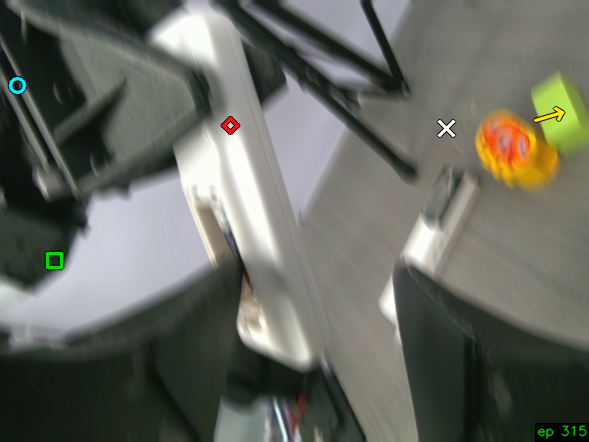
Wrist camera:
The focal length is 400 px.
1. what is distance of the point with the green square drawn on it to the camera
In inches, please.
11.2 inches
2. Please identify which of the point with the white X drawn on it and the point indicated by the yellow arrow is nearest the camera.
the point indicated by the yellow arrow
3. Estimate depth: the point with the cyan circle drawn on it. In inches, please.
6.5 inches
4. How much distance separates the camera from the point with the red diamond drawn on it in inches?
4.9 inches
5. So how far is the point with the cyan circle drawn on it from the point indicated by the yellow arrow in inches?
13.0 inches
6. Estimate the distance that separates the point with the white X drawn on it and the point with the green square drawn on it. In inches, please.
15.0 inches
